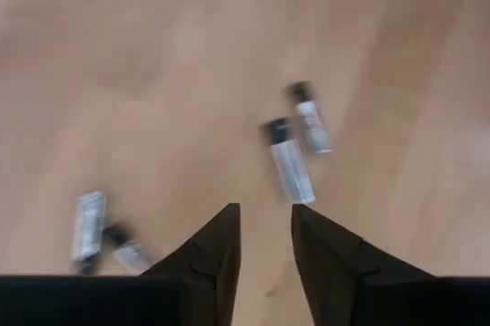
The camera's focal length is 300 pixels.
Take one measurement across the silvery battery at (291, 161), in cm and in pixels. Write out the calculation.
True size ≈ 1.5 cm
Edge pixels: (277, 166), (301, 158)
Size in pixels = √((301 - 277)² + (166 - 158)²) = 25 px
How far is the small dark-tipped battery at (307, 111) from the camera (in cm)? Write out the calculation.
True size ≈ 4.2 cm
Edge pixels: (297, 82), (321, 153)
Size in pixels = √((321 - 297)² + (153 - 82)²) = 75 px
Distance = focal length · true size / size in pixels = 300 · 4.2 / 75 = 16.8 cm
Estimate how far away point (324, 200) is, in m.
0.172
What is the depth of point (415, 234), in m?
0.182
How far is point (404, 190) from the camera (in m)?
0.181
